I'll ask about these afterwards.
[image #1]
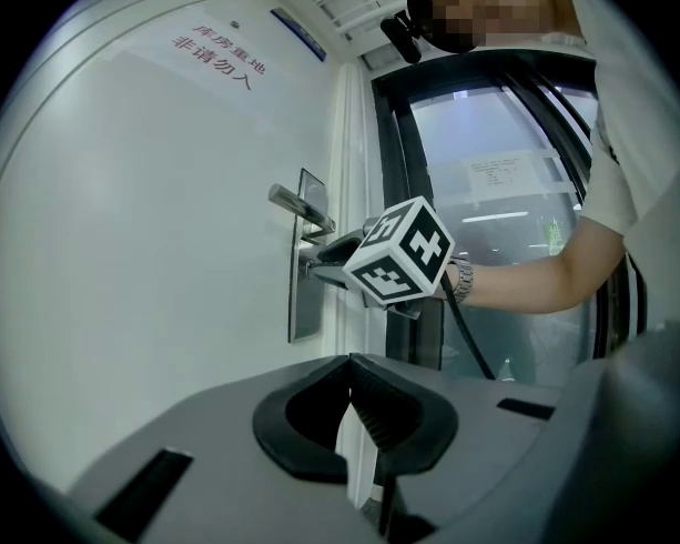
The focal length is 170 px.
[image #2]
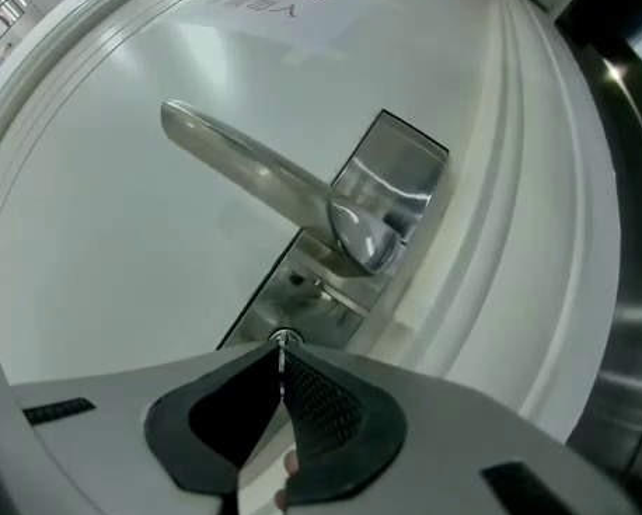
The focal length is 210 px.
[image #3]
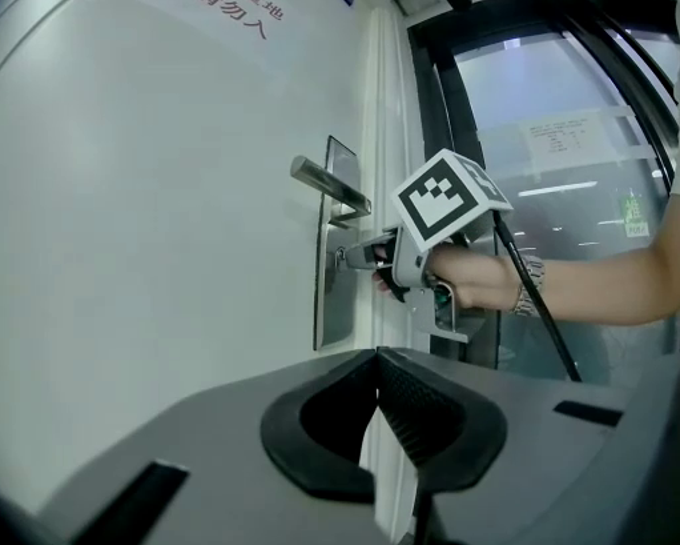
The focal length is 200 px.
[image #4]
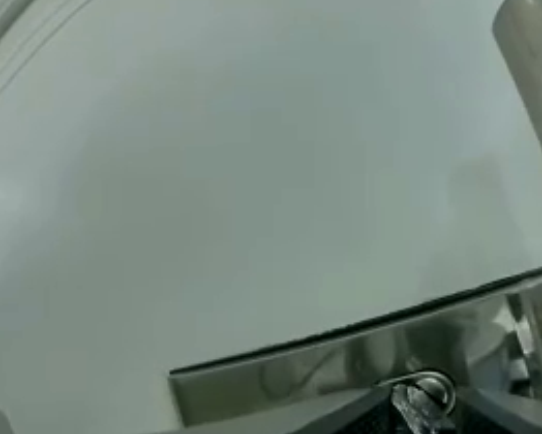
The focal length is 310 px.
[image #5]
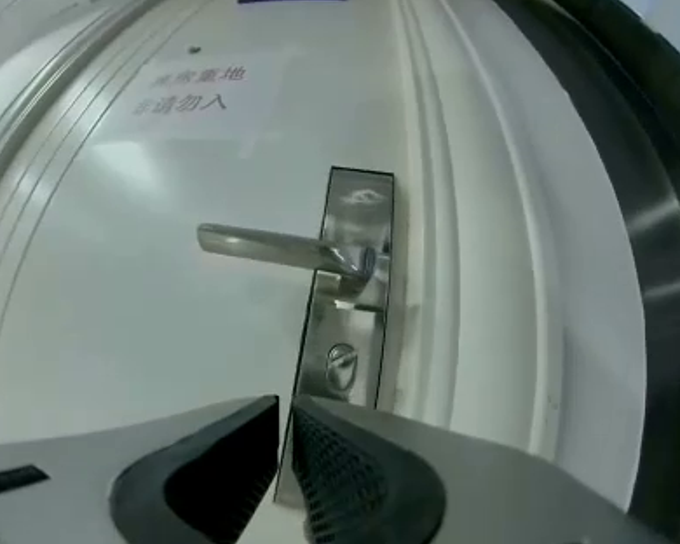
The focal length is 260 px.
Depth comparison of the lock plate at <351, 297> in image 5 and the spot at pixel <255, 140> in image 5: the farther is the spot at pixel <255, 140> in image 5.
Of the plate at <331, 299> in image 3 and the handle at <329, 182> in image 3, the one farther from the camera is the plate.
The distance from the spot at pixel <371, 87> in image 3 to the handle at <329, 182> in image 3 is 0.381 m.
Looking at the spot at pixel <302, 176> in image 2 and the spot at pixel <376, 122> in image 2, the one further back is the spot at pixel <376, 122> in image 2.
